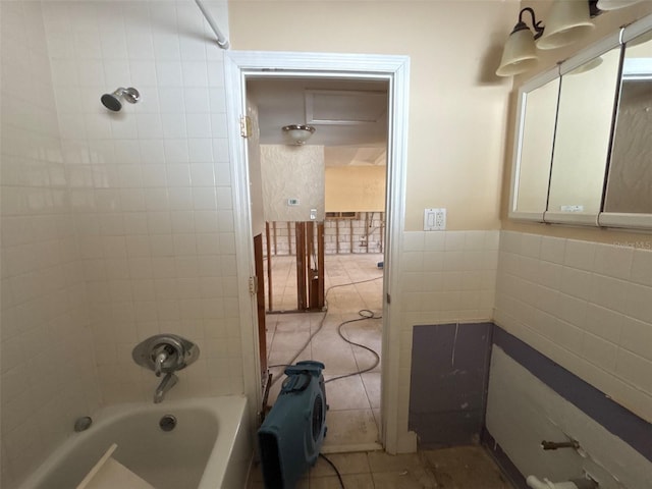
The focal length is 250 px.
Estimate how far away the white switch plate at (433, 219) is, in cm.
131.2
